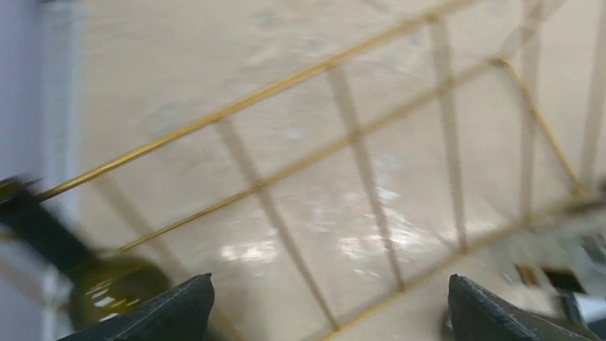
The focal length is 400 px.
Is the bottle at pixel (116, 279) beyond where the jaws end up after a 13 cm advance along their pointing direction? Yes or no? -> No.
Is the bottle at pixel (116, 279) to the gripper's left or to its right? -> Left.
